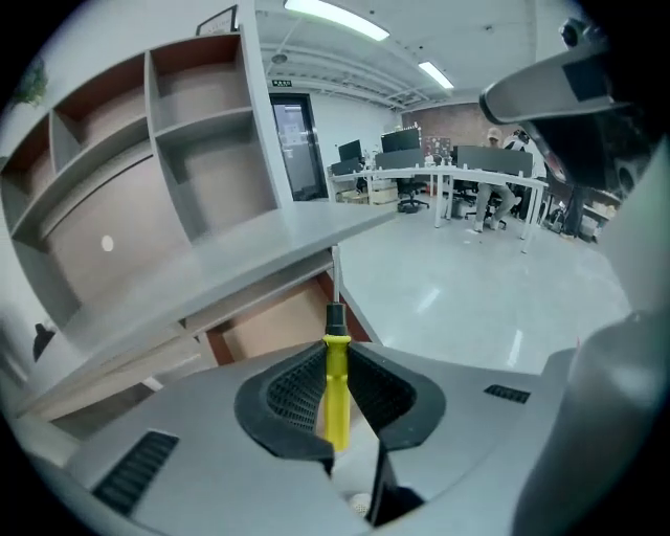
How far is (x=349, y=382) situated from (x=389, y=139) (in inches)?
108.63

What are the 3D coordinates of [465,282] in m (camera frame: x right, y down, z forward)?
(1.022, 0.134, 1.013)

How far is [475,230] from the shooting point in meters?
1.68

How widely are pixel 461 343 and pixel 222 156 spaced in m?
1.30

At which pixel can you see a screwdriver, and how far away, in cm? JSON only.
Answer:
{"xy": [335, 382], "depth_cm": 9.6}

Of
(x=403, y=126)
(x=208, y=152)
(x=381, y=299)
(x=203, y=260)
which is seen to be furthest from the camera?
(x=403, y=126)

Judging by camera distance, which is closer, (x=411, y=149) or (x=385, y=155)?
(x=411, y=149)

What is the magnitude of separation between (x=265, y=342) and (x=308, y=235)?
18.8 cm

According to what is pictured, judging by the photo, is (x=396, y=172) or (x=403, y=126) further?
(x=403, y=126)

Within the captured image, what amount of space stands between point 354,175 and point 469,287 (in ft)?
8.54

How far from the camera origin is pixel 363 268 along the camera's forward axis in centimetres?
143.4

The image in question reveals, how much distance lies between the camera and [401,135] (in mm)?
1726

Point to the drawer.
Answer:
(274, 326)

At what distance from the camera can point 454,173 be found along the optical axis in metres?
1.41

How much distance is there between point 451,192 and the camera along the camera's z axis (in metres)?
1.85

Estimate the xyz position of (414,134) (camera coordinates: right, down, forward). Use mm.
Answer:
(1057, -1715, 1587)

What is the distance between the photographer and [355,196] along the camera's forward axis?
271.9cm

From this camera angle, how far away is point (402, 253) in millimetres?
1527

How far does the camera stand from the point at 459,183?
2.63 m
